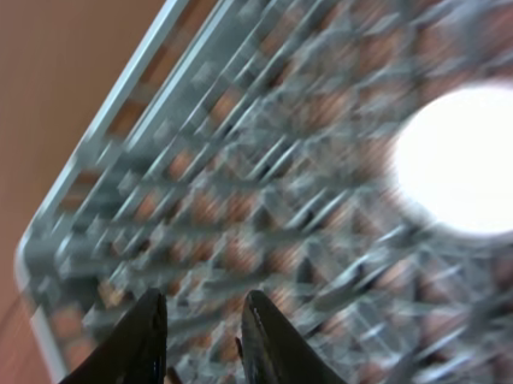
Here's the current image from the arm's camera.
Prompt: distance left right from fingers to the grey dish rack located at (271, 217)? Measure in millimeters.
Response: 55 right

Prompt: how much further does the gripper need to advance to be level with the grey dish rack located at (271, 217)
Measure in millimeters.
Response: 200

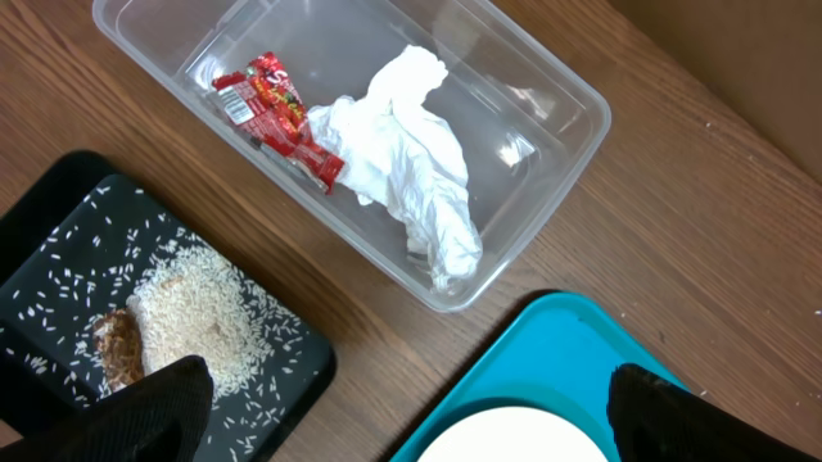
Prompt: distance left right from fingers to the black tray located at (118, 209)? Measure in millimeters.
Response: 250 left

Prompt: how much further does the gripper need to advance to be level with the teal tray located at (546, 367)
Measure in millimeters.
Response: 210

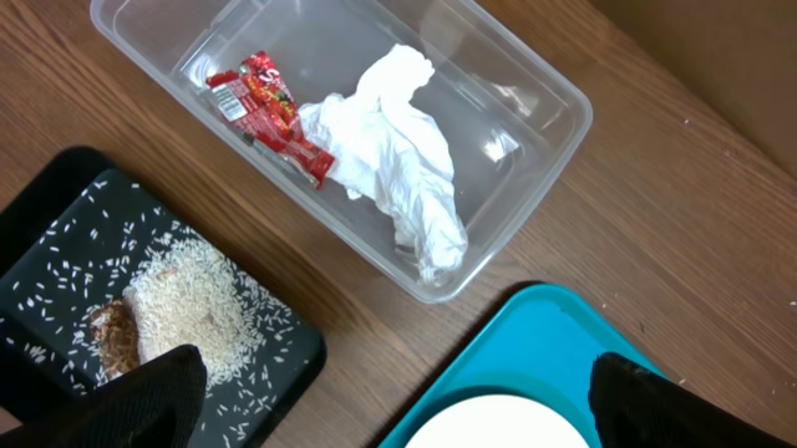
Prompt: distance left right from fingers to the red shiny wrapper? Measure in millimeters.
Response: 121 left

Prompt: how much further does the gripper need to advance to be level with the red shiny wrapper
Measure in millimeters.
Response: 278

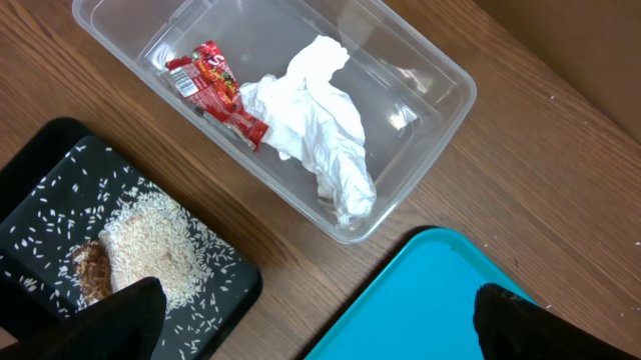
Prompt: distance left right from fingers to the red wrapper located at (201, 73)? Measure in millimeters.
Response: 130 left

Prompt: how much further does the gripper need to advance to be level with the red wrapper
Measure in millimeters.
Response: 294

